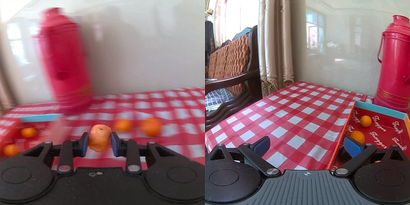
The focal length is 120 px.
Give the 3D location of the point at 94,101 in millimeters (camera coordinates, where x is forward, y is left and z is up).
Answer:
(422, 28, 3)

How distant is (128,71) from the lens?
0.423 metres

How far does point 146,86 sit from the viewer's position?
1.417 ft

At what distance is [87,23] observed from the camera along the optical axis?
0.363m

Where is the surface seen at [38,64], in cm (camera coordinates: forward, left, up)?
(48.5, 30.3, 18.5)

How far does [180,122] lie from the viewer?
9.30 inches

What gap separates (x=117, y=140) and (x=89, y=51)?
394 mm

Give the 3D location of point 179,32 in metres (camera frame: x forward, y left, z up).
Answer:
(0.301, -0.282, 0.259)

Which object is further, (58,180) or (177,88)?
(177,88)

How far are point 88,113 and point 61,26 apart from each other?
0.890 feet

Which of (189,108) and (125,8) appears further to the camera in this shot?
(125,8)

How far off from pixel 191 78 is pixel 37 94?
745mm

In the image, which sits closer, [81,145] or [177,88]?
[81,145]

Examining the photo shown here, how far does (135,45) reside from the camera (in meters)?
0.371

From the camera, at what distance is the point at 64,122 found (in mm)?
347

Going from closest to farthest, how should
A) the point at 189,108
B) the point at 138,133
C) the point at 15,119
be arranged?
the point at 138,133
the point at 189,108
the point at 15,119

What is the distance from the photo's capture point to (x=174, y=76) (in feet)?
1.265

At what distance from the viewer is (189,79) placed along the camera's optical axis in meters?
0.372

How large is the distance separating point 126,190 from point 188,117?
0.298 meters

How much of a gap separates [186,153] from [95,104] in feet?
1.033

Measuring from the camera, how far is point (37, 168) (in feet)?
0.161

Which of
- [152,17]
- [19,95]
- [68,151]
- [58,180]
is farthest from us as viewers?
[19,95]

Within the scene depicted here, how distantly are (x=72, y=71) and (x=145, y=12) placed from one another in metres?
0.332
